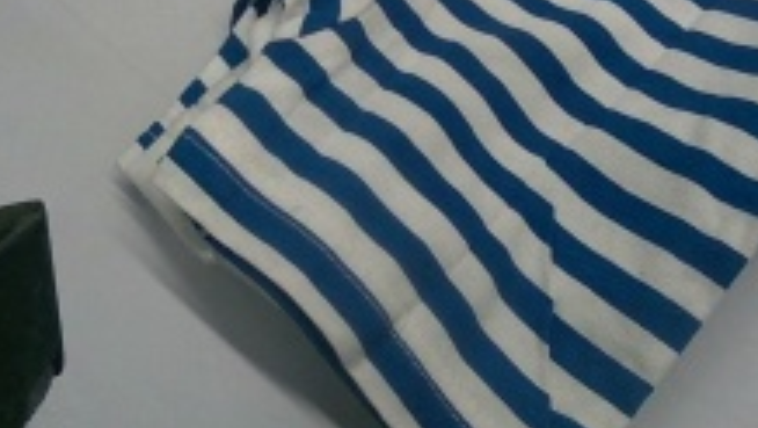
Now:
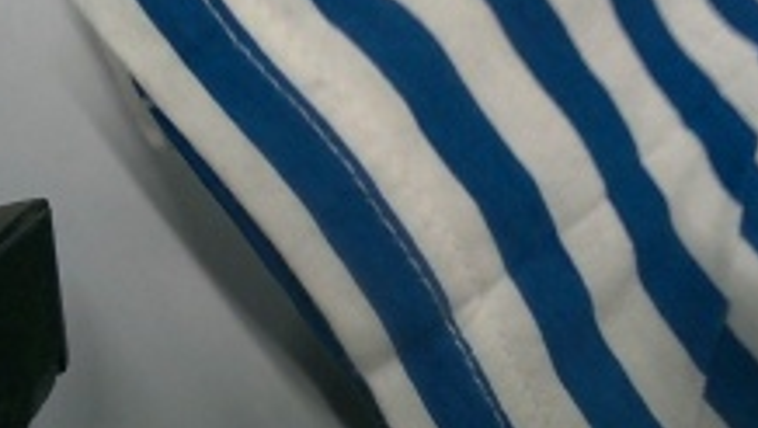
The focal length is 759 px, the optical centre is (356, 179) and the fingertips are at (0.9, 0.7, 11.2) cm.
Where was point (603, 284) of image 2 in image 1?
[478, 300]
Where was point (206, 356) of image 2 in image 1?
[242, 405]
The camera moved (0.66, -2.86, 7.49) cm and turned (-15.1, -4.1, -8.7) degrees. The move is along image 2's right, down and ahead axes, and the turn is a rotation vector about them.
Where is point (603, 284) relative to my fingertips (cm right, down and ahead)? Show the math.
Match in image 1: (478, 300)
Lens distortion: small
With the camera's turn undone = (478, 300) rotated by (15.1, 4.1, 8.7) degrees = (528, 121)
Disparity in y = 121 - 284 = -163 px
Pixels from centre = 121 - 179 = -58 px
Depth = (focal length × move down - pixels from centre × move ahead) / disparity = (759 × (-2.86) - (-58) × 7.49) / (-163) = (-2170.74 - (-434.42)) / (-163) = -1736.32 / (-163) = 10.7 cm
Right of the camera = (x - centre x) × depth / focal length = (603 - 356) × 10.7 / 759 = 3.5 cm
Down from the camera = (y - centre y) × depth / focal length = (284 - 179) × 10.7 / 759 = 1.5 cm
From the fingertips = (right, down, depth) - fingertips = (3.5, 1.5, 10.7) - (0.9, 0.7, 11.2) = (2.6, 0.8, -0.5) cm
Between the fingers? maybe
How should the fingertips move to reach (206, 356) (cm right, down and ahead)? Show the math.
Match in image 1: (242, 405)
Lens distortion: small
With the camera's turn undone = (242, 405) rotated by (15.1, 4.1, 8.7) degrees = (284, 184)
Disparity in y = 184 - 356 = -172 px
Pixels from centre = 184 - 179 = 5 px
Depth = (focal length × move down - pixels from centre × move ahead) / disparity = (759 × (-2.86) - 5 × 7.49) / (-172) = (-2170.74 - 37.45) / (-172) = -2208.19 / (-172) = 12.8 cm
Right of the camera = (x - centre x) × depth / focal length = (206 - 356) × 12.8 / 759 = -2.5 cm
Down from the camera = (y - centre y) × depth / focal length = (356 - 179) × 12.8 / 759 = 3.0 cm
From the fingertips = (right, down, depth) - fingertips = (-2.5, 3.0, 12.8) - (0.9, 0.7, 11.2) = (-3.4, 2.3, 1.6) cm
Between the fingers? no
